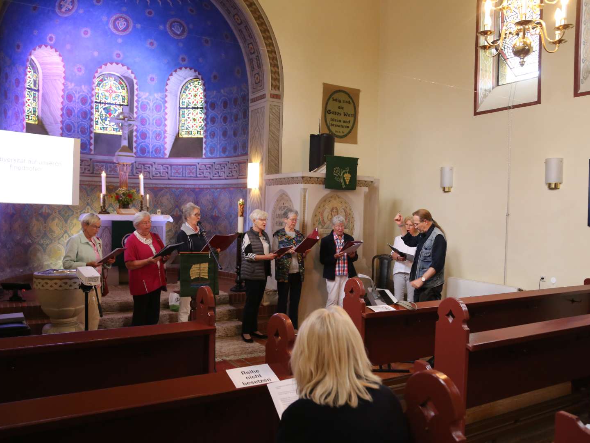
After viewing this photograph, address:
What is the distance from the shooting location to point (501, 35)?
4.21 m

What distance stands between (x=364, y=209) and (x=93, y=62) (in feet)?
16.9

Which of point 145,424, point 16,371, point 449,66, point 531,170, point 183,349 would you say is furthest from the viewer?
point 449,66

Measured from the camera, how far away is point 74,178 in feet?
18.8

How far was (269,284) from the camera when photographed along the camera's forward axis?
6813mm

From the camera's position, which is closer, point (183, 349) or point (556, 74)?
point (183, 349)

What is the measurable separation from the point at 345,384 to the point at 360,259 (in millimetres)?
5503

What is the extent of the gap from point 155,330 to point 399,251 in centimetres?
377

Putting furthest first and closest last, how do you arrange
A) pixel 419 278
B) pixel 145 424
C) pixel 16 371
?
pixel 419 278, pixel 16 371, pixel 145 424

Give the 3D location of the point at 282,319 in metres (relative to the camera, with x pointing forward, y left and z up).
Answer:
(2.33, 0.06, -0.46)

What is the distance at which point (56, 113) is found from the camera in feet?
26.4

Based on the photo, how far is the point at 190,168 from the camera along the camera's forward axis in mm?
8777

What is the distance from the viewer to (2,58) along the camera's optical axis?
20.9 feet

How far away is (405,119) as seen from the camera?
7.66m

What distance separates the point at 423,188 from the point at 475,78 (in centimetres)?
167

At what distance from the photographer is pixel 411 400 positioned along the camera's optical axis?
1.62m

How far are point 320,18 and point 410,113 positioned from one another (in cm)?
200

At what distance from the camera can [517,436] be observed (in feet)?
9.98

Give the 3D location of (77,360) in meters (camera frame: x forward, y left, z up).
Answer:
(2.69, 1.18, -0.75)

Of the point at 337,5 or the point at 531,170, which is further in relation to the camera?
the point at 337,5

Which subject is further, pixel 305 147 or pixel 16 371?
pixel 305 147

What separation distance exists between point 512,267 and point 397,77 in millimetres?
3519

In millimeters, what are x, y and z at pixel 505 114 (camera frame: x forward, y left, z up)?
(6179, -2627, 1330)
